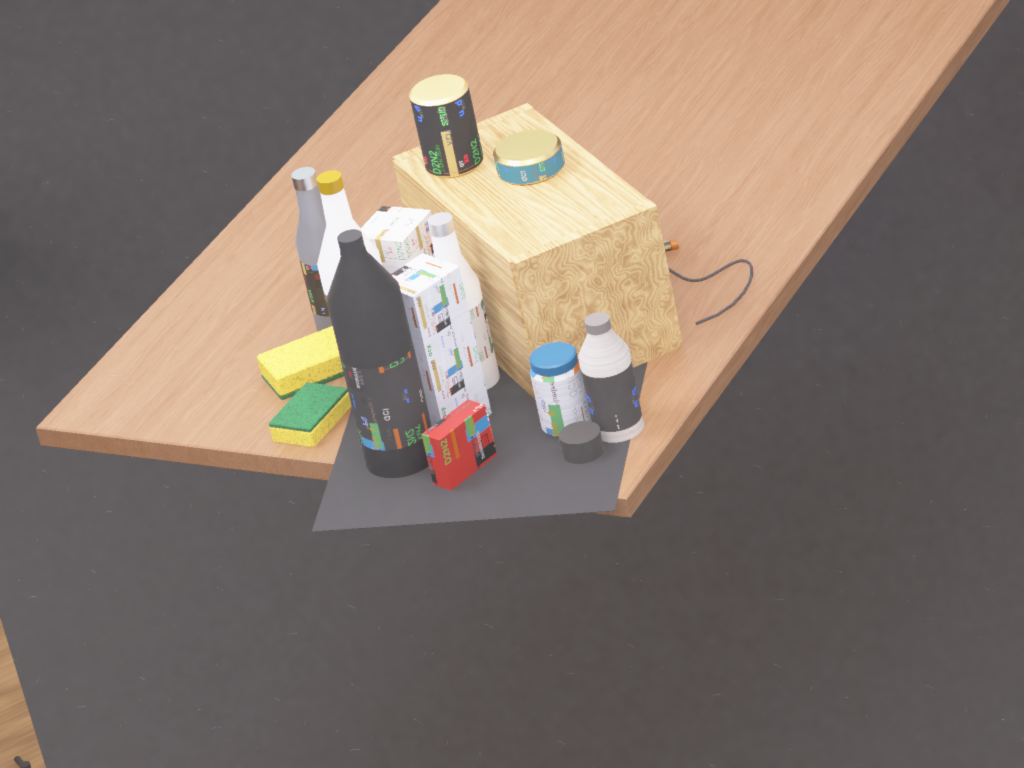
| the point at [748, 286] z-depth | 5.08 m |
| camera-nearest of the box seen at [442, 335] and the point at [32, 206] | The box seen at [442, 335] |
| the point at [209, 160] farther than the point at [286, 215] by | 1.99 m |
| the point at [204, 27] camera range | 7.93 m |
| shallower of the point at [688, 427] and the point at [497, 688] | The point at [688, 427] |
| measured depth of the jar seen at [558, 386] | 4.83 m |
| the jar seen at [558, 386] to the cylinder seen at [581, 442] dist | 0.08 m |
